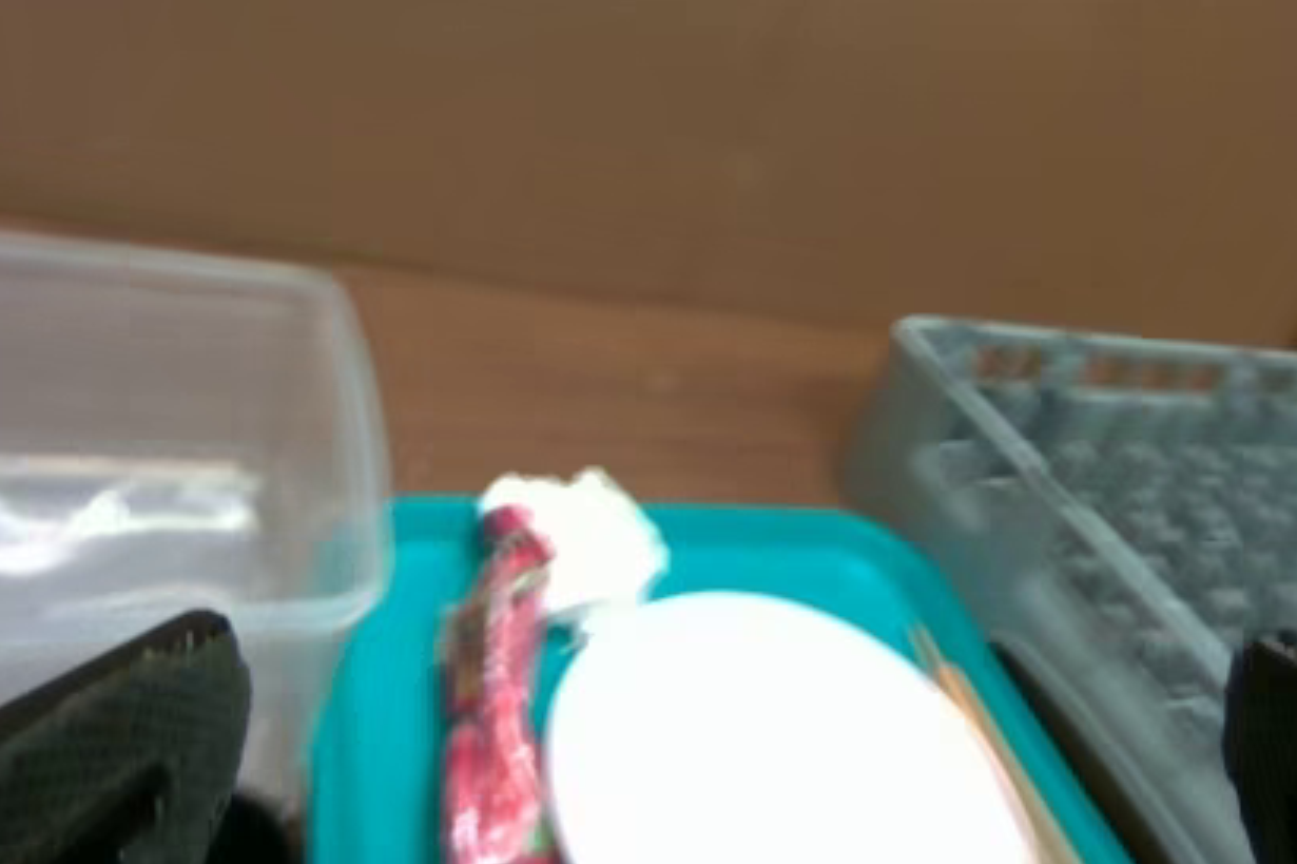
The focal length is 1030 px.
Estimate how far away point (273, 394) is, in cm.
42.5
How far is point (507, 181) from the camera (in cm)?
65.1
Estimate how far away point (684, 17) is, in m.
0.63
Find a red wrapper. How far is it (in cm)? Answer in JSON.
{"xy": [495, 802], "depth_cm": 33.3}
